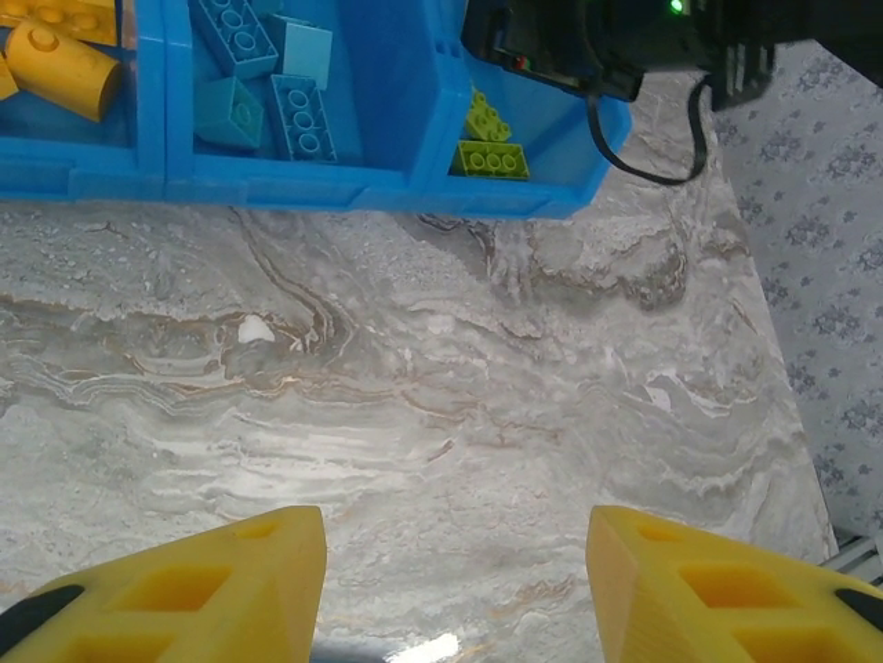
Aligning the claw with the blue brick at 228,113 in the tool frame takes fourteen centimetres left and five centimetres up.
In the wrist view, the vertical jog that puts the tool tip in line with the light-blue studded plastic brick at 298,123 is four centimetres up.
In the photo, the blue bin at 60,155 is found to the left of the gripper.
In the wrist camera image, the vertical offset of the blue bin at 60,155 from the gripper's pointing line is four centimetres up.
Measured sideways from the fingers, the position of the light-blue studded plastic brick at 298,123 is eleven centimetres left.
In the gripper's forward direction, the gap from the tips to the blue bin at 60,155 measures nineteen centimetres.
